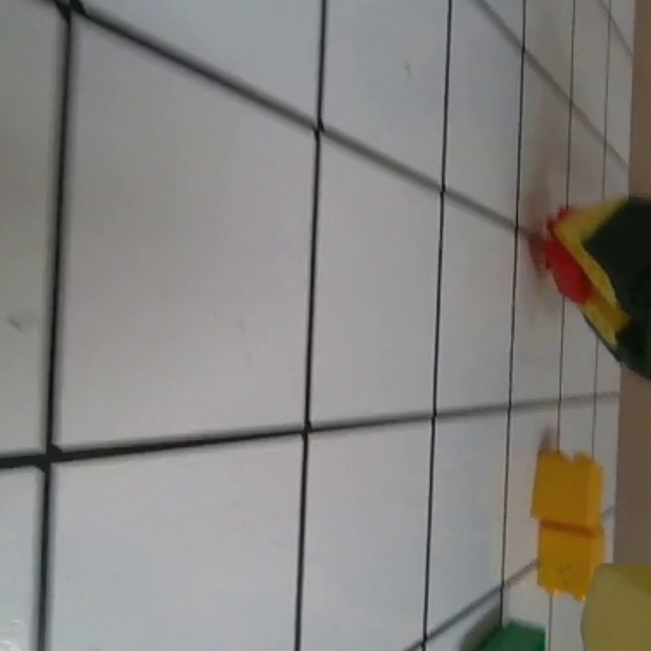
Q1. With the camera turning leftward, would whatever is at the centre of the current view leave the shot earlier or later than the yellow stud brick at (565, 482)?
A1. later

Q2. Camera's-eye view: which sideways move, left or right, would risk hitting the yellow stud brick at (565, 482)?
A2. right

